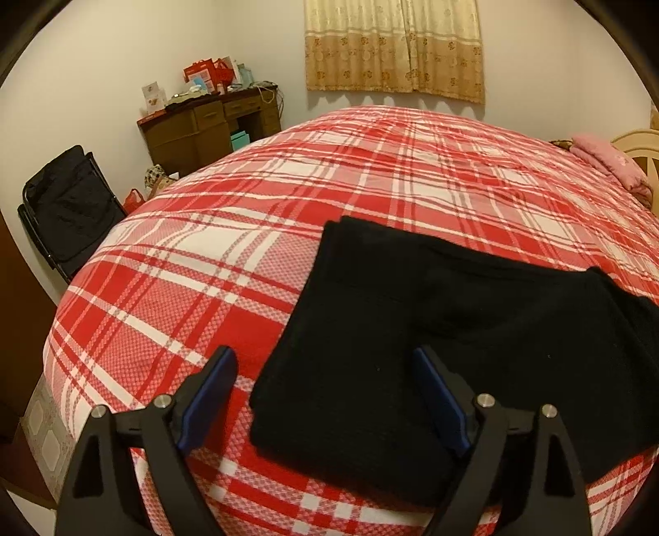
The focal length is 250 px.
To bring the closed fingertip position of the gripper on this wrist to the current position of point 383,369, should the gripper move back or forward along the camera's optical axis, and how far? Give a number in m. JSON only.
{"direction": "back", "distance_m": 0.032}

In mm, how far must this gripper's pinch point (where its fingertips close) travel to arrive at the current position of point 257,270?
61

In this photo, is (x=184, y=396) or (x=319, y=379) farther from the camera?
(x=319, y=379)

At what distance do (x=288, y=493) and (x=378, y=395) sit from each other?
55 millimetres

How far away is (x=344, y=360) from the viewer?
9.9cm

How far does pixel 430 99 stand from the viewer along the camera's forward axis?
59.99 inches

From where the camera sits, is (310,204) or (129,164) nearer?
(310,204)

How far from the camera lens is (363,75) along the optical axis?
1506 mm

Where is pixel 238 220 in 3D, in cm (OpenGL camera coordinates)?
(-6.7, 4.9, -19.1)

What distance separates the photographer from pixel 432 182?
0.888ft

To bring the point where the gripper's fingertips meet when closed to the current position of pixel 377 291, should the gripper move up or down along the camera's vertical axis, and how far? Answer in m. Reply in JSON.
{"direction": "up", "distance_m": 0.030}

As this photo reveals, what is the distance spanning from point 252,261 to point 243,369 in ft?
0.231

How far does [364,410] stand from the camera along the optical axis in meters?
0.086

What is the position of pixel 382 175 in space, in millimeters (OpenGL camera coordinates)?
(73, 128, -278)

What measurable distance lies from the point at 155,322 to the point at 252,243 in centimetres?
8.3

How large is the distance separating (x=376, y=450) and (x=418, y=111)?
1335mm

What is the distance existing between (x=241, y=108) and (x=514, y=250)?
1.996 metres

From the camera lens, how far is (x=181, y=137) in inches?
48.08

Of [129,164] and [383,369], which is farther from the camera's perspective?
[129,164]

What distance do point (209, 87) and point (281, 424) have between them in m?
2.201

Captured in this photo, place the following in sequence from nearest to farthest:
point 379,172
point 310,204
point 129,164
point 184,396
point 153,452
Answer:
point 153,452
point 184,396
point 310,204
point 379,172
point 129,164

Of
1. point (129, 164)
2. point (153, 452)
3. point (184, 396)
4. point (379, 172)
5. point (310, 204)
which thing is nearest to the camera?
point (153, 452)

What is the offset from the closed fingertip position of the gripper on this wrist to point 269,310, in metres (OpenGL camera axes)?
(-0.028, 0.020, -0.002)

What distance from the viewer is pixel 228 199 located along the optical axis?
0.735 feet

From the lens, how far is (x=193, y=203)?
0.226m

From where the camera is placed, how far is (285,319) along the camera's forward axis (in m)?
0.129

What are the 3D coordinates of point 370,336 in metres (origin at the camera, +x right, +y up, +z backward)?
(0.021, -0.023, -0.107)
